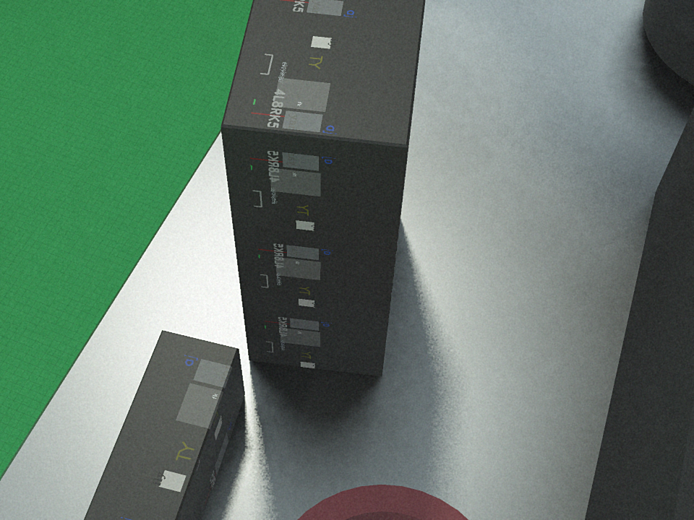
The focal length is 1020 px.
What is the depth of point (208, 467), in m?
0.439
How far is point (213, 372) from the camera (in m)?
0.439
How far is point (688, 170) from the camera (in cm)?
45.4
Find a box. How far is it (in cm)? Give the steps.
Position in the image: (320, 175)
Edge pixels: (225, 168), (403, 188)
Size in pixels = √((403 − 225)² + (188 − 168)²) = 179 px
Physical size ≈ 6.5 cm
Depth = focal length × physical size ÷ size in pixels = 1020 × 6.5 ÷ 179 = 37.0 cm
